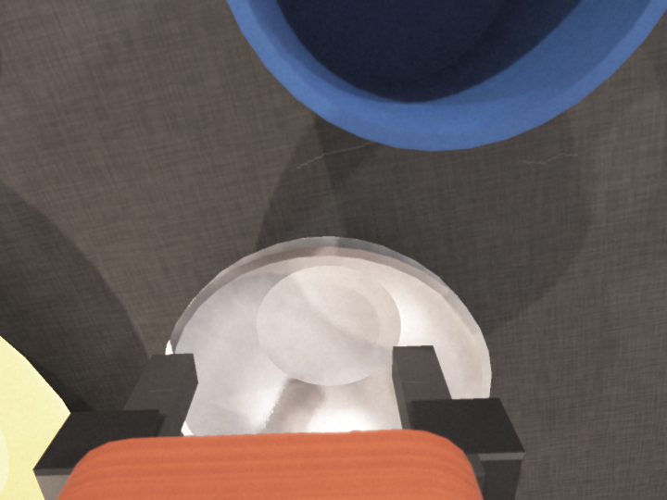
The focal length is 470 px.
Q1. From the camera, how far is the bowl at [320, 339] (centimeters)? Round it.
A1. 20cm

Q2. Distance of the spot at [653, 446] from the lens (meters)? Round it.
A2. 0.23m

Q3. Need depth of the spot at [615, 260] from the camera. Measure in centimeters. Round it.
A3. 19cm

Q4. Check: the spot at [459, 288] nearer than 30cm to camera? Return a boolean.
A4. true

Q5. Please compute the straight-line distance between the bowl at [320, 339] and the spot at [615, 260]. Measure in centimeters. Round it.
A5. 12cm

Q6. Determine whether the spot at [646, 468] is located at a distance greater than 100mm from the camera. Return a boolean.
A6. true

